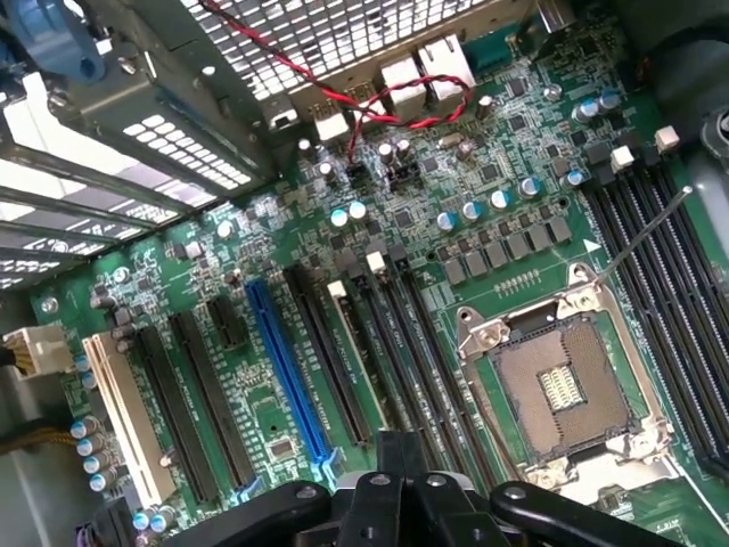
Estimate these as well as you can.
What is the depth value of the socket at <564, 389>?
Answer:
209 millimeters
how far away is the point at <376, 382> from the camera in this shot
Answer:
212 millimeters
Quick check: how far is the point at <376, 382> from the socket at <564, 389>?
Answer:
88 millimeters
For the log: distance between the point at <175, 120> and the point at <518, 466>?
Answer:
201 millimeters
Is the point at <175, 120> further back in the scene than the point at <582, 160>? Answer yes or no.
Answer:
no
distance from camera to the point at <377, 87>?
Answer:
204 millimeters
